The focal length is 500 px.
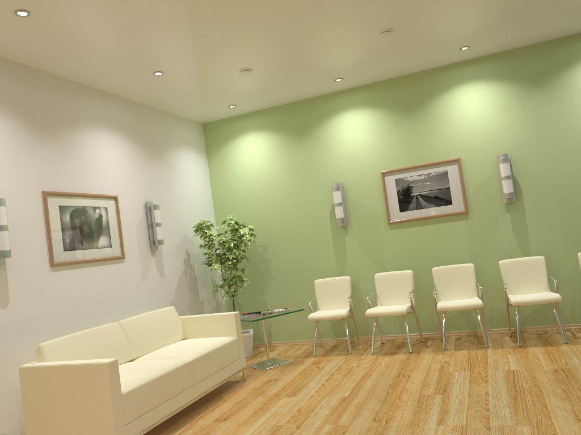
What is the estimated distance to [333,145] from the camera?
22.3 ft

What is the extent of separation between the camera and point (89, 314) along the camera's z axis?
4.90 metres

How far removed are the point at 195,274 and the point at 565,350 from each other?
14.4 ft

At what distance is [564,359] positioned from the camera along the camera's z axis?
15.2 ft

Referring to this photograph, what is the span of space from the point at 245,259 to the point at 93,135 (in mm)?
2657

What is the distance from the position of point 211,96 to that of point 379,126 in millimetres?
2190

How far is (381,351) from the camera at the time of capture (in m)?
5.93

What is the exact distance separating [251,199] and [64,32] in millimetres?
3615

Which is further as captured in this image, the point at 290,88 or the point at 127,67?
the point at 290,88

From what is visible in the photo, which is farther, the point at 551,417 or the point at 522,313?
the point at 522,313

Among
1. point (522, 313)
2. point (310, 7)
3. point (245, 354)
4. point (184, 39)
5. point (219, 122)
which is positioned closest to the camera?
point (310, 7)

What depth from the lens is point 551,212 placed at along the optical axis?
5.85 metres

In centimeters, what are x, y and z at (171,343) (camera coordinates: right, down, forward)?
(-126, 134, 535)

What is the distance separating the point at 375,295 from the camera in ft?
21.6

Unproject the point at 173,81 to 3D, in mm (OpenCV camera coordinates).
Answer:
(-1287, -1506, 5552)

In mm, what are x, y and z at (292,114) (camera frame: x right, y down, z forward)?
(28, -1442, 7005)

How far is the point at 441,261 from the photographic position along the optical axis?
248 inches

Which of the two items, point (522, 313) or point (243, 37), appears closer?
point (243, 37)

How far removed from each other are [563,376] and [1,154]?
5.07m

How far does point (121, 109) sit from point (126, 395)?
3.38 m

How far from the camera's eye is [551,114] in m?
5.85

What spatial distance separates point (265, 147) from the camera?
23.5ft

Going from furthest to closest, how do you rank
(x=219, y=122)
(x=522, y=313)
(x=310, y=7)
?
1. (x=219, y=122)
2. (x=522, y=313)
3. (x=310, y=7)
